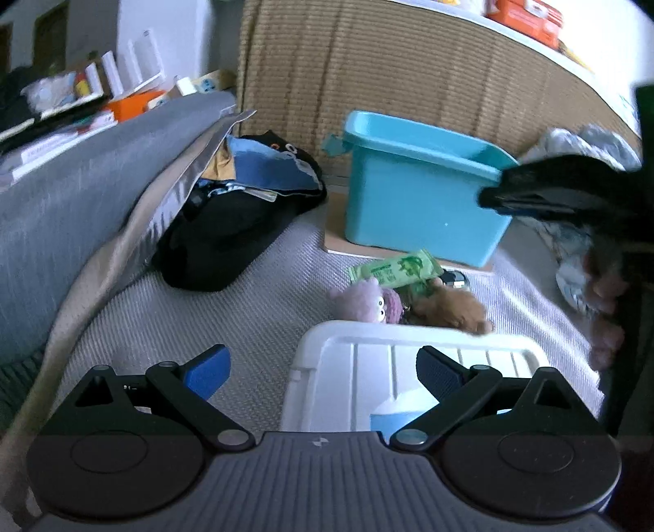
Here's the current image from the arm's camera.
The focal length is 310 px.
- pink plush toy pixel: (364, 303)
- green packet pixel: (395, 268)
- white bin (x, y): (327, 352)
